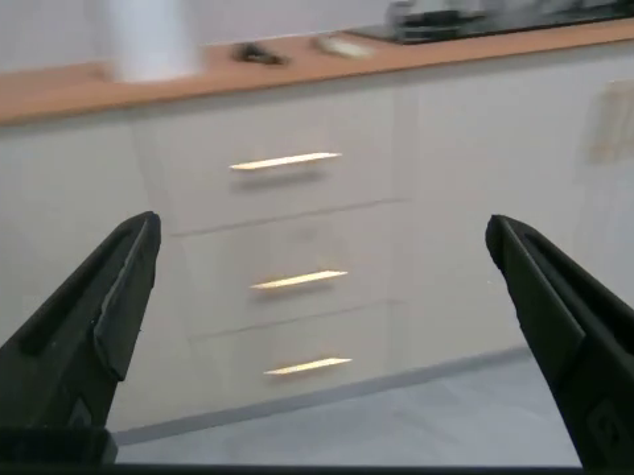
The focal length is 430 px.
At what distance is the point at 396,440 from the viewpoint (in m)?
0.934

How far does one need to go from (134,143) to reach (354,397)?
2.477 ft

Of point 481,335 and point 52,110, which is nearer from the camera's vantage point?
point 52,110

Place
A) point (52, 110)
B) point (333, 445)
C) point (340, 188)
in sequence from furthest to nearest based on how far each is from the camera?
point (333, 445), point (340, 188), point (52, 110)

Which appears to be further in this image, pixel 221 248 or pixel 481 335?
pixel 481 335

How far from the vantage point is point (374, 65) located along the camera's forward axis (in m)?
0.619

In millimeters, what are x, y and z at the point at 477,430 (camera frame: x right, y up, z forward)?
(344, -419, 948)

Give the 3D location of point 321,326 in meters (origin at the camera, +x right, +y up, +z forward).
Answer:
(0.006, -0.173, 0.837)

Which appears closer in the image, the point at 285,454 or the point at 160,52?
the point at 160,52

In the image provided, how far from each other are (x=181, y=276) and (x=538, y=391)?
33.80 inches

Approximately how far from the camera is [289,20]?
3.592ft

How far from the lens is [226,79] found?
0.583m

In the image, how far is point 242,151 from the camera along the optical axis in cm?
64.1

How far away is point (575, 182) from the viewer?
2.713 ft

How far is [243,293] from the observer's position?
76.0 centimetres

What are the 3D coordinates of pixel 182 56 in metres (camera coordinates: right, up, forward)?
(-0.195, 0.262, 0.609)

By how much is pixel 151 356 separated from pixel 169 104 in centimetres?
47.0

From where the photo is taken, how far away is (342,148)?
680 millimetres

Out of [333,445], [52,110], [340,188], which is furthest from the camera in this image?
[333,445]

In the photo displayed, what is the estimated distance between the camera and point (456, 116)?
700 mm

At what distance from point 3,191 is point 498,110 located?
764 mm

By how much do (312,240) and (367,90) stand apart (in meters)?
0.259

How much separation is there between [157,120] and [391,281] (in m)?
0.497
